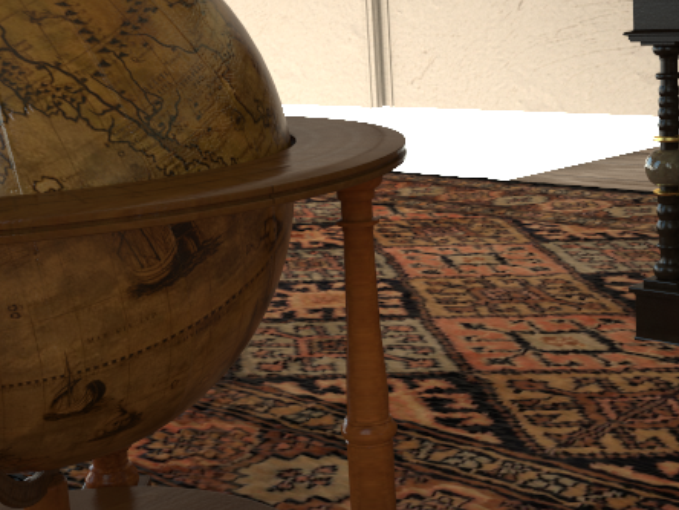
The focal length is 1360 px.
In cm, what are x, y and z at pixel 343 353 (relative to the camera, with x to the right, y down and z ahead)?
(1, 33, 450)

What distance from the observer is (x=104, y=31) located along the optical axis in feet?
6.08

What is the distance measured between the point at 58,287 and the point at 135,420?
0.31 meters

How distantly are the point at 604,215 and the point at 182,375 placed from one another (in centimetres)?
495

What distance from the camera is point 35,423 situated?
6.32 ft

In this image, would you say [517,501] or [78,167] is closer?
[78,167]

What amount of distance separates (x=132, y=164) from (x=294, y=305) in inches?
134

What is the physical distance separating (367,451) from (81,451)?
1.57ft

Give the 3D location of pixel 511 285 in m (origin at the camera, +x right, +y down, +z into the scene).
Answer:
(0.68, 0.12, 5.32)

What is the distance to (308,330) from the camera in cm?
482

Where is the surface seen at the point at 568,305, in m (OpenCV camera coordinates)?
(0.84, 0.19, 4.95)

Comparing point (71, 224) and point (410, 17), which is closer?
point (71, 224)

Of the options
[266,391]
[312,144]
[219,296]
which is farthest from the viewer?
[266,391]

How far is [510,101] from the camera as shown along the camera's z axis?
484 inches

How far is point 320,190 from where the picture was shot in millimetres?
1812

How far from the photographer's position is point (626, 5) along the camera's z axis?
36.9ft

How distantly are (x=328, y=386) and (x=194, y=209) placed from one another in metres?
2.49

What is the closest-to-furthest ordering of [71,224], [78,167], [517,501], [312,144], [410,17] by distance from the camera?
[71,224] → [78,167] → [312,144] → [517,501] → [410,17]

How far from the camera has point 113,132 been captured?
1816mm

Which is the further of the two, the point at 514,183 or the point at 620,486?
the point at 514,183

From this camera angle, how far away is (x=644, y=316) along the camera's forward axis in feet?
14.5

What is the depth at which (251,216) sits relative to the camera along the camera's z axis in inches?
78.5

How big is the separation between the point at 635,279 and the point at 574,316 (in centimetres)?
63
